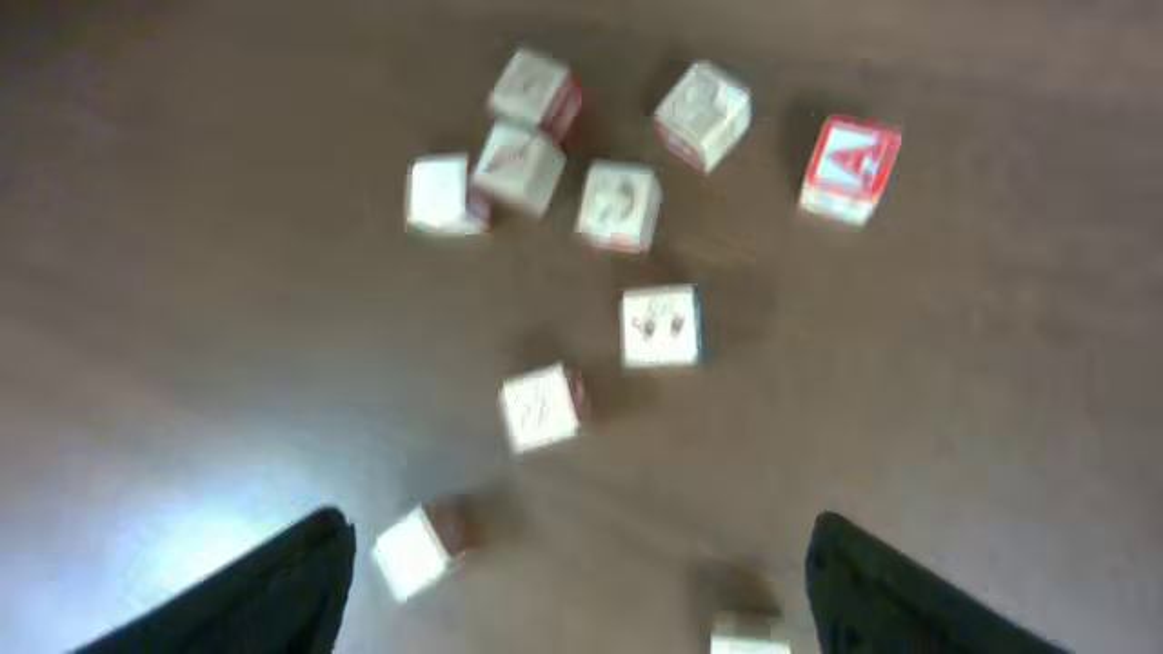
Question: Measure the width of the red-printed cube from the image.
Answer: Something like 3.2 cm.

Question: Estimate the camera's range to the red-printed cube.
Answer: Its depth is about 24.3 cm.

